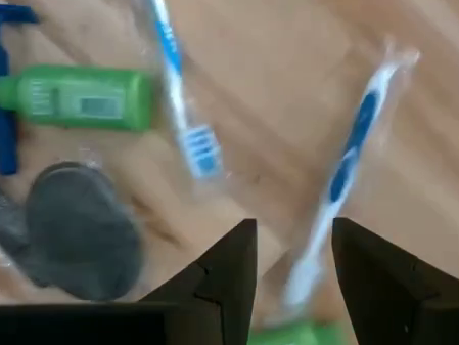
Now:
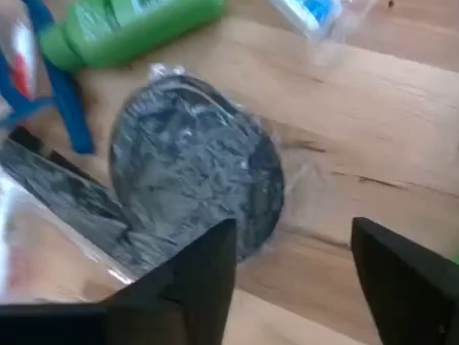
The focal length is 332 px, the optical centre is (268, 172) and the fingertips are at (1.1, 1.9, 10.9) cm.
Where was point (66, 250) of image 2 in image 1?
out of view
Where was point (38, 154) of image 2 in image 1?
out of view
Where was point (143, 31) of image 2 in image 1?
[79, 121]
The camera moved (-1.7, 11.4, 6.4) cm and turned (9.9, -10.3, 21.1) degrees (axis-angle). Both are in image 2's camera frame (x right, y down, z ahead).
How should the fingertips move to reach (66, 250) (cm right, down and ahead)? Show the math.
In image 1: out of view, so can't triangulate
Estimated depth ≈ 20.1 cm
Right of the camera ≈ -12.4 cm
Down from the camera ≈ 4.8 cm
From the fingertips = (right, down, depth) - fingertips = (-12.4, 4.8, 20.1) - (1.1, 1.9, 10.9) = (-13.5, 2.9, 9.2) cm
Would the fingertips close on that exact spot? no
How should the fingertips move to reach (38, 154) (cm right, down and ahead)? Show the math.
In image 1: out of view, so can't triangulate
Estimated depth ≈ 18.9 cm
Right of the camera ≈ -13.3 cm
Down from the camera ≈ -1.1 cm
From the fingertips = (right, down, depth) - fingertips = (-13.3, -1.1, 18.9) - (1.1, 1.9, 10.9) = (-14.4, -3.0, 8.0) cm
Would the fingertips close on that exact spot? no
